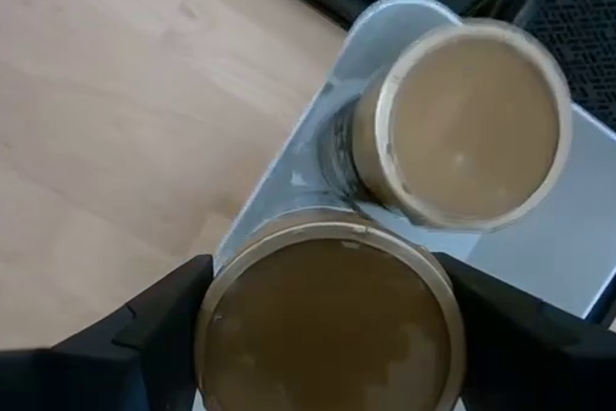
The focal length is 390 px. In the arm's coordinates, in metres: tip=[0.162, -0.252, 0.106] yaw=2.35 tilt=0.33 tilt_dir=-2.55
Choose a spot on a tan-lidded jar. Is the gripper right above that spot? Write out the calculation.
Tan-lidded jar: pixel (328, 318)
Going straight down, the gripper lands at: (322, 271)
Error right in the picture ≈ -0.004 m
Error up in the picture ≈ -0.003 m
Picture right, in the arm's axes = (cos(yaw), sin(yaw)) = (cos(2.35), sin(2.35)) = (-0.703, 0.711)
Picture up, in the arm's axes = (-sin(yaw), cos(yaw)) = (-0.711, -0.703)
Move = error right · picture right + error up · picture up = -0.004 · (-0.703, 0.711) + (-0.003) · (-0.711, -0.703) = (0.005, -0.001) m
New position = tip + move = (0.162, -0.252) + (0.005, -0.001) = (0.167, -0.253) m
Distance to move = √(0.005² + (-0.001)²) = 0.005 m
Lined up (within 0.02 m)? 0.005 < 0.02, so yes
